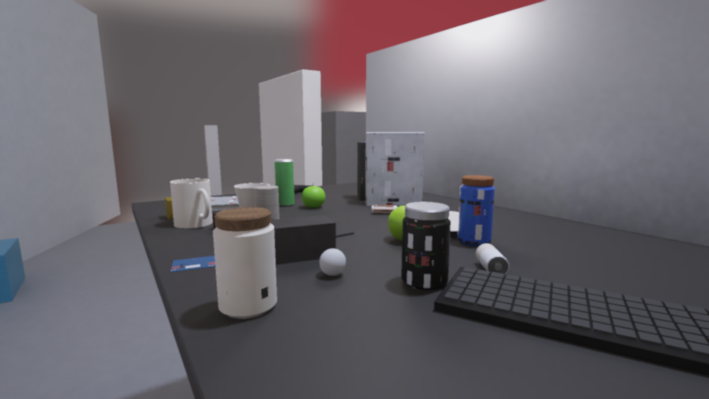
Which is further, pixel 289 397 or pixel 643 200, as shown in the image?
pixel 643 200

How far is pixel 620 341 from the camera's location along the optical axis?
0.353 m

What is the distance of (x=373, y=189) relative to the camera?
1058mm

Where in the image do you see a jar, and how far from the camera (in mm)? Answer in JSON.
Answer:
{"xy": [244, 261], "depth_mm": 406}

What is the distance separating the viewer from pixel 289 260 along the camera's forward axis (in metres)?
0.602

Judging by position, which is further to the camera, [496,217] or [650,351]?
[496,217]

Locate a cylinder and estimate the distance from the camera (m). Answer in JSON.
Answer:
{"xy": [268, 199], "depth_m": 0.857}

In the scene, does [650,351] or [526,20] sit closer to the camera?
[650,351]

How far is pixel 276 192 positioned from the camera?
0.870 m

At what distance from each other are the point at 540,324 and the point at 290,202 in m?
0.784

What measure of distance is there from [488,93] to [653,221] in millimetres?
511

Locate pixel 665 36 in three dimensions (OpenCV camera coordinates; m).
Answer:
(0.605, -0.317, 0.713)

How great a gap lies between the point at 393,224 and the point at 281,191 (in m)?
0.454

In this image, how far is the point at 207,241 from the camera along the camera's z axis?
72.5 centimetres

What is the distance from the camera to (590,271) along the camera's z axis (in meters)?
0.565

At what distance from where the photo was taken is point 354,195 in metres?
1.251

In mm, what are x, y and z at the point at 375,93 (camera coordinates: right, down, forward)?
(85, -428, 1484)

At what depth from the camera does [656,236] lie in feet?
2.483

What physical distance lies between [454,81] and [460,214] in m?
0.611

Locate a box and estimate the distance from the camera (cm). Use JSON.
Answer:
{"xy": [394, 168], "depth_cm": 105.0}
